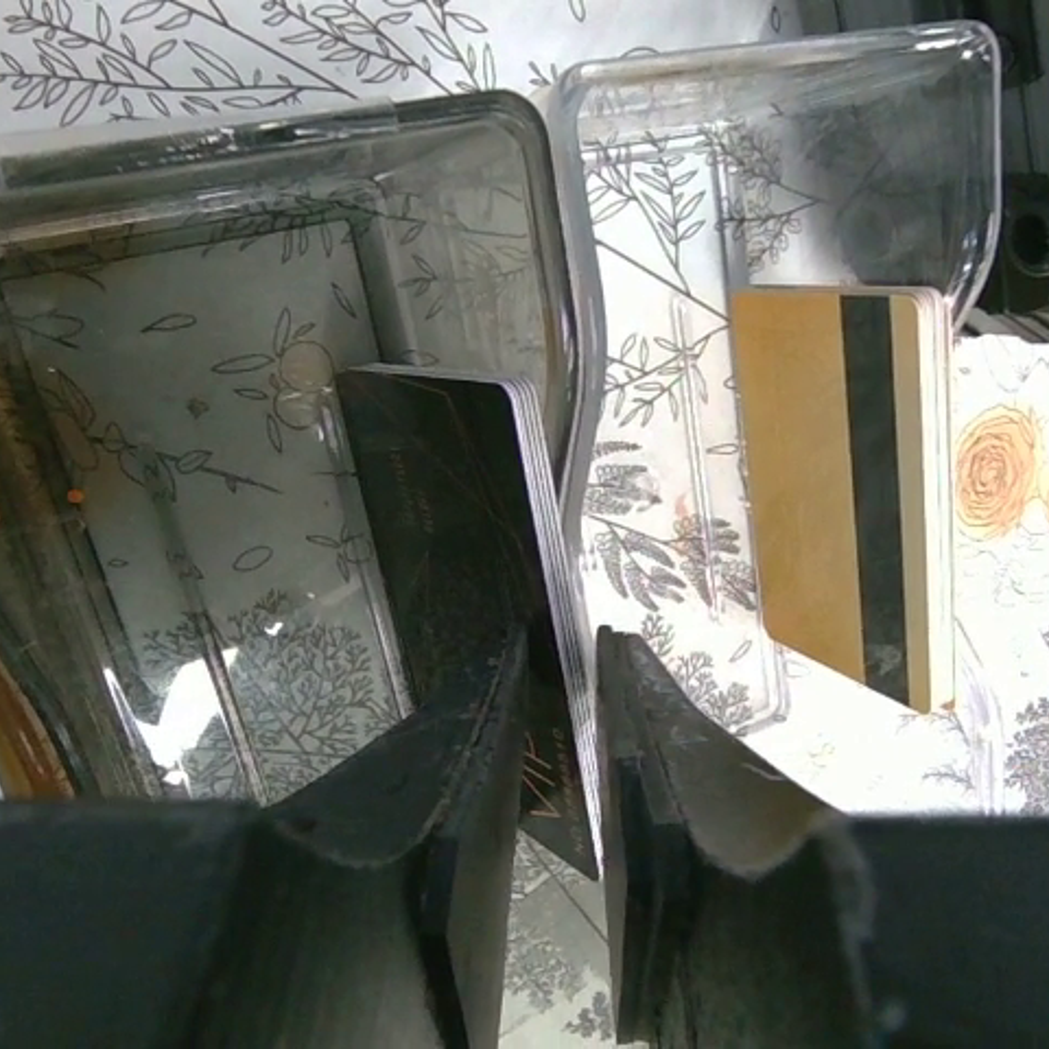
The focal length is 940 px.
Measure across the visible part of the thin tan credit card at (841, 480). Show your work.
Actual size: about 8.3 cm
Edge pixels: (839, 290), (845, 675)
Size in the image = sqrt((845 - 839)^2 + (675 - 290)^2) = 385 px
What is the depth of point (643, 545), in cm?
21.9
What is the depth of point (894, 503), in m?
0.177
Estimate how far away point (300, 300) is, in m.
0.171
